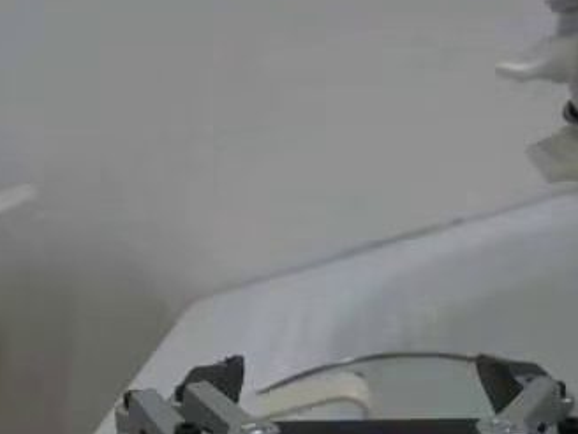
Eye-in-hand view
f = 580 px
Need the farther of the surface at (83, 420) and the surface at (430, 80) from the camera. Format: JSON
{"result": "surface at (83, 420)"}
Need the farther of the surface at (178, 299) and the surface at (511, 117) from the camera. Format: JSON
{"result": "surface at (178, 299)"}
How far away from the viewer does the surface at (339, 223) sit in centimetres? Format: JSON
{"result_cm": 72.0}
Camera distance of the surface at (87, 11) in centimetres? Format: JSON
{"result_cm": 70.2}
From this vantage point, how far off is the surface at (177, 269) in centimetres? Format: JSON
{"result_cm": 77.1}
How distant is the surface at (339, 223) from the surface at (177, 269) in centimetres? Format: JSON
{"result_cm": 22.3}
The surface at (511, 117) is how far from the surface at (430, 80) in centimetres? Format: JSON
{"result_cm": 10.3}
